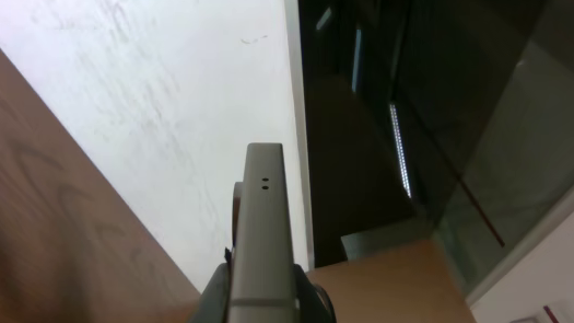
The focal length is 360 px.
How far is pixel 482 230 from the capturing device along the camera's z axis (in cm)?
182.5

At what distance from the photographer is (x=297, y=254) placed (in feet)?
3.50

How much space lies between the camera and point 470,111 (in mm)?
1534

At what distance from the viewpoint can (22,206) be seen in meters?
0.39

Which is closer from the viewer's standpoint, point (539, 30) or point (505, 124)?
point (539, 30)

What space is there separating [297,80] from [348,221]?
2.671 ft

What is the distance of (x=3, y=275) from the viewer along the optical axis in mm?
343

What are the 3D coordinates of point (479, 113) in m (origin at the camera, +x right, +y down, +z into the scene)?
(0.795, -0.200, 1.495)

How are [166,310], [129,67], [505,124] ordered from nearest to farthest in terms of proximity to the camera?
[129,67] → [166,310] → [505,124]

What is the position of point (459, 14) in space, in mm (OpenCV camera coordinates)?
(608, -517, 1263)

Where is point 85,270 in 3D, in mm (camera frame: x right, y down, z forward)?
(-289, 157, 496)

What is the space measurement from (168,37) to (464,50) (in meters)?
1.27

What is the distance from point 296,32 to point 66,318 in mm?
483

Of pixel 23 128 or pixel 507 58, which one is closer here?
pixel 23 128

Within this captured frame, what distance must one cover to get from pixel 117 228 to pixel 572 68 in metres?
1.31

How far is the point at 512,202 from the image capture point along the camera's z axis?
5.088ft

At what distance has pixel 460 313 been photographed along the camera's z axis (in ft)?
3.28

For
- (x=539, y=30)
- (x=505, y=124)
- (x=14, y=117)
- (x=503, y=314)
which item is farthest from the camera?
(x=503, y=314)

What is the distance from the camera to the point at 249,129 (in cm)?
62.8

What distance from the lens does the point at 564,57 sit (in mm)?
1089

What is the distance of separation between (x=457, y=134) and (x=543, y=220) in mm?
484

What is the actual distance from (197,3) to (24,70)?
0.24 meters

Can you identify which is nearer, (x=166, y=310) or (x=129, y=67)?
(x=129, y=67)
